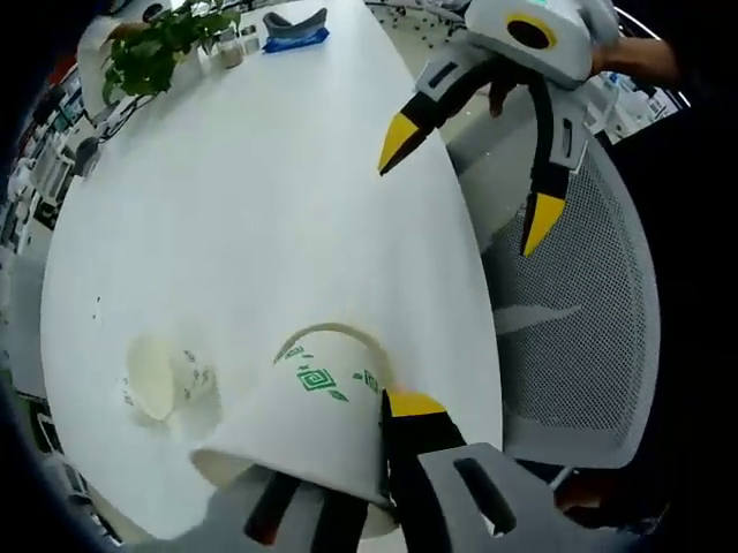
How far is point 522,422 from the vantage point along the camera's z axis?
0.697ft

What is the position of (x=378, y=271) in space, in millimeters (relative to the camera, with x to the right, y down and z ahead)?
(5, -5, 251)

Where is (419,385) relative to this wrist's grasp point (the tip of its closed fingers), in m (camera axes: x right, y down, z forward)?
(0.047, 0.058, 0.099)

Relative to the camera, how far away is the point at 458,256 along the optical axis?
10.33 inches

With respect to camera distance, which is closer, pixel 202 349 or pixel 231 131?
pixel 202 349

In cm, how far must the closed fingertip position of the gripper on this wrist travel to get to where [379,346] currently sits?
10.8

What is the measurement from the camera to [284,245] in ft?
0.823

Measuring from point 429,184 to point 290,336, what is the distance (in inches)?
9.42

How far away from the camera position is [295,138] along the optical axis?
0.968ft

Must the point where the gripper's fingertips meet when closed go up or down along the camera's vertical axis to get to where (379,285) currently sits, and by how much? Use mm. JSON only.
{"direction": "up", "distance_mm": 42}

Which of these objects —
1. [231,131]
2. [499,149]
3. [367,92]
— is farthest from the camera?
[367,92]

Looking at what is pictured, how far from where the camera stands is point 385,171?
174 millimetres

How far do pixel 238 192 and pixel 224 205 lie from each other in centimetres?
2.4

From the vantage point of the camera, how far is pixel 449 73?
0.381ft

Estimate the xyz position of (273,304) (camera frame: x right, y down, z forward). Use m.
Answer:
(-0.103, 0.029, 0.234)

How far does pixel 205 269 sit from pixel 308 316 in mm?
141

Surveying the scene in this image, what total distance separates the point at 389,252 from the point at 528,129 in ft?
0.787

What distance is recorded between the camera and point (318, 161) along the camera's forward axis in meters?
0.284

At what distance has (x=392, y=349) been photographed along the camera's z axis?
23.1 cm

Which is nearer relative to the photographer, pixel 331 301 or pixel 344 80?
pixel 331 301

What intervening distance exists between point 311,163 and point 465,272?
232 millimetres

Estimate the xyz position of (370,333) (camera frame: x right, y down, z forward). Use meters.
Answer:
(-0.003, 0.056, 0.235)

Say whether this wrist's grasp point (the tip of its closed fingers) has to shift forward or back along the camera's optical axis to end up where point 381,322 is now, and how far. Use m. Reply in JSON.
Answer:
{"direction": "forward", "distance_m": 0.113}

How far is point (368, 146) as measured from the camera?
296 millimetres

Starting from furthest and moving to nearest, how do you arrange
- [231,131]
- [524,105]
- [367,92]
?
[367,92]
[231,131]
[524,105]

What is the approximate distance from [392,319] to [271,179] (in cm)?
22.6

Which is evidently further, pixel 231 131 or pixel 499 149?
pixel 231 131
